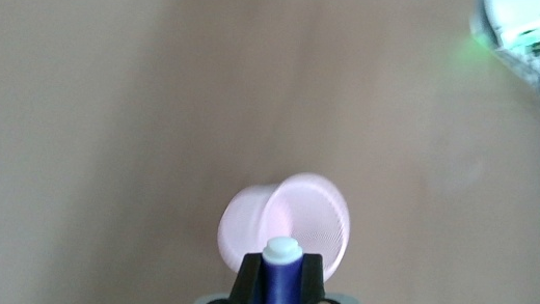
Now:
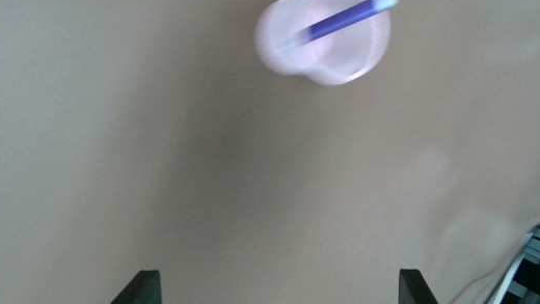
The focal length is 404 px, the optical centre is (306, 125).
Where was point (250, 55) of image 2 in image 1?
[210, 261]
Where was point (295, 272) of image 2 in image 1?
out of view
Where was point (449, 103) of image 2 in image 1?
[422, 249]
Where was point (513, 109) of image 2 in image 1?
[483, 236]
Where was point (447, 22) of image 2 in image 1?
[397, 171]
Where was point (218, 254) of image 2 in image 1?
out of view
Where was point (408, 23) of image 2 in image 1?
[362, 182]
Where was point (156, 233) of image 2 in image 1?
out of view
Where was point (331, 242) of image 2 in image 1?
out of view
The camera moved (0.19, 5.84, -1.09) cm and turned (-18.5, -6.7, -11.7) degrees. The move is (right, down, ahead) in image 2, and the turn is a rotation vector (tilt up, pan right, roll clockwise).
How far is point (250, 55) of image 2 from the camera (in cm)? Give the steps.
Match in image 1: (210, 261)
Lens distortion: small
Without the rotation = (210, 261) rotated by (18.5, 6.7, 11.7) degrees = (251, 109)
Shift in y = 109 − 55 = 54 px
Pixels from centre = 109 − 125 = -16 px
Depth = (focal length × move down − pixels from centre × move ahead) ÷ shift = (404 × 5.84 − (-16) × (-1.09)) ÷ 54 = (2359.36 − 17.44) ÷ 54 = 2341.92 ÷ 54 = 43.4 cm
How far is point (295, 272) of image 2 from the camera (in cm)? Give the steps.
Match in image 1: out of view, so can't triangulate
Depth ≈ 49.6 cm
